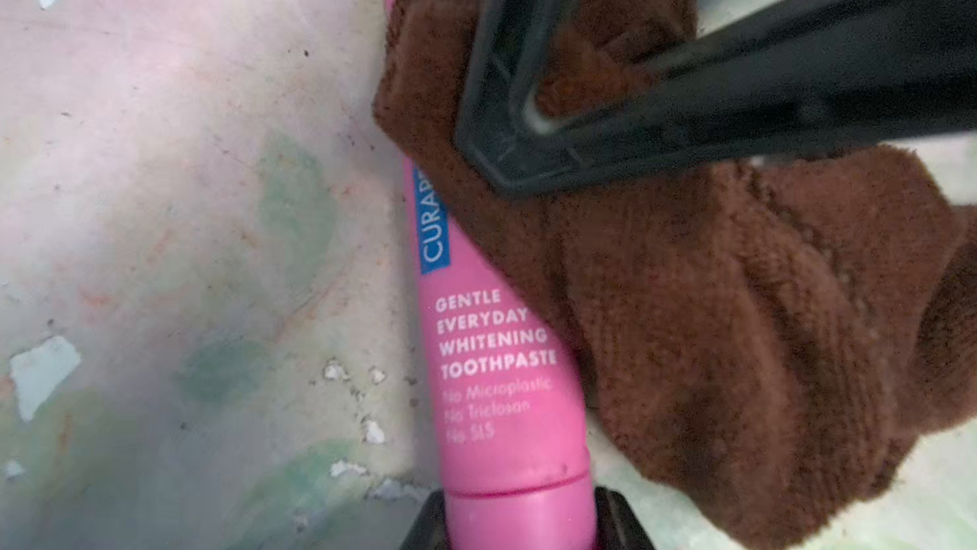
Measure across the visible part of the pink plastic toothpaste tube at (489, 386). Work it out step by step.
Actual size ~ 2.8 cm
Edges: (431, 394), (579, 376)
Apparent size = sqrt((579 - 431)**2 + (394 - 376)**2) = 149 px
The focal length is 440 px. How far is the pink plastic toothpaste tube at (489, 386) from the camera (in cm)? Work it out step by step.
Depth = focal length * actual size / apparent size = 440 * 2.8 / 149 = 8.3 cm
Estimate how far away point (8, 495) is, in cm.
9.1
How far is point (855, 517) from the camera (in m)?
0.103
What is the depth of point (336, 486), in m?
0.096
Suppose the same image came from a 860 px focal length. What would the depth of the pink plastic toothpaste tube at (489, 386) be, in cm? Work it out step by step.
Depth = focal length * actual size / apparent size = 860 * 2.8 / 149 = 16.2 cm
